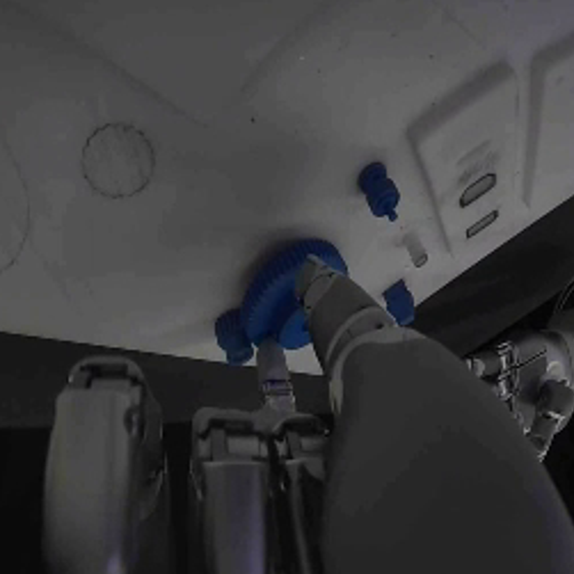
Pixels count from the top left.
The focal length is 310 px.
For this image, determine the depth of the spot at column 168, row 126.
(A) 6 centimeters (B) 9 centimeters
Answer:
(B)
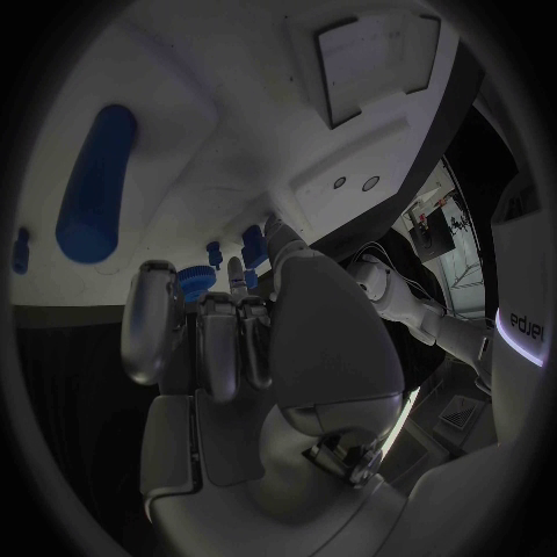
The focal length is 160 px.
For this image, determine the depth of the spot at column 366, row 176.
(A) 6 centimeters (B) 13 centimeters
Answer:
(B)
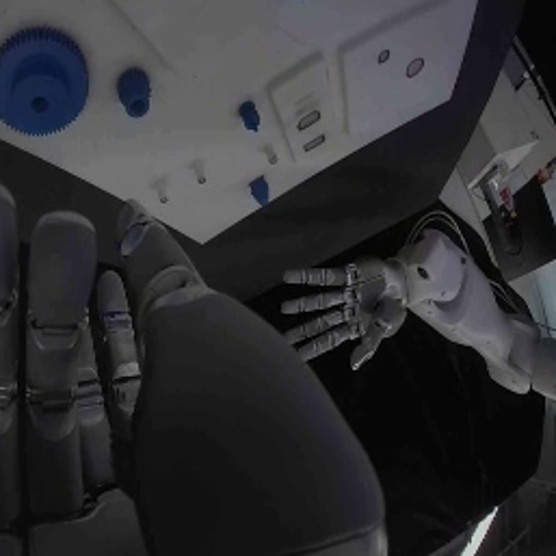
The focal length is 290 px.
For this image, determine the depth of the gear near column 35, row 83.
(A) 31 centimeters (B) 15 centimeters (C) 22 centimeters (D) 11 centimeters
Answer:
(D)
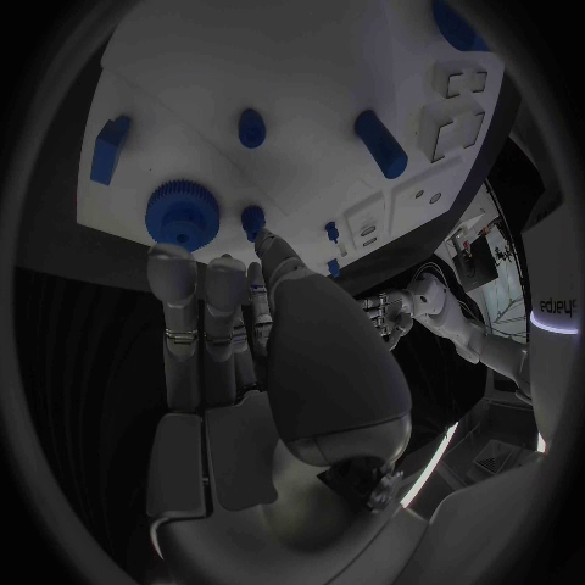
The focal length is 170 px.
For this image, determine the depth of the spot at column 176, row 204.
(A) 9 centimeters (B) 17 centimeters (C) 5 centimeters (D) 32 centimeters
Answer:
(A)
